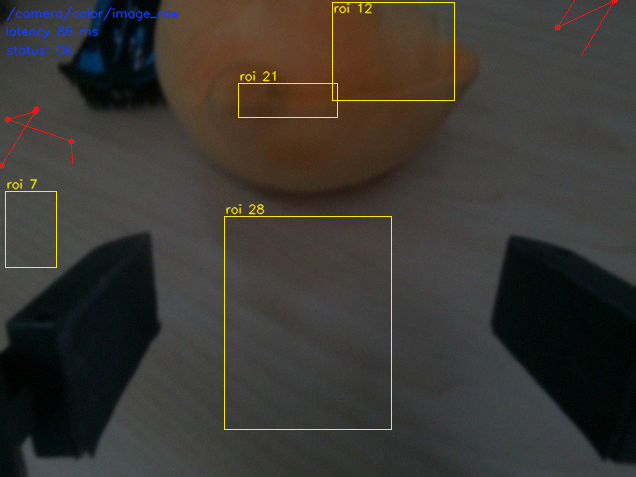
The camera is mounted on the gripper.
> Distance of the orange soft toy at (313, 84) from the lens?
15.2 cm
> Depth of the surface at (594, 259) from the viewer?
20.5 cm
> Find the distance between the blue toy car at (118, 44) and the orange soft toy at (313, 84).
16.8 cm
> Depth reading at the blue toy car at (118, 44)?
25.1 cm
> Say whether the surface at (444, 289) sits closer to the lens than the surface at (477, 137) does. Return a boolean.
True
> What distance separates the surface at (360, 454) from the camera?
16.0 cm
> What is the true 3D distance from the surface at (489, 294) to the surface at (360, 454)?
8.8 cm
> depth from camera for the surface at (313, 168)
17.6 cm
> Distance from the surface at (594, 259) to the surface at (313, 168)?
13.6 cm
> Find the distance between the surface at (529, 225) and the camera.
21.6 cm
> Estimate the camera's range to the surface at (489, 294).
19.5 cm
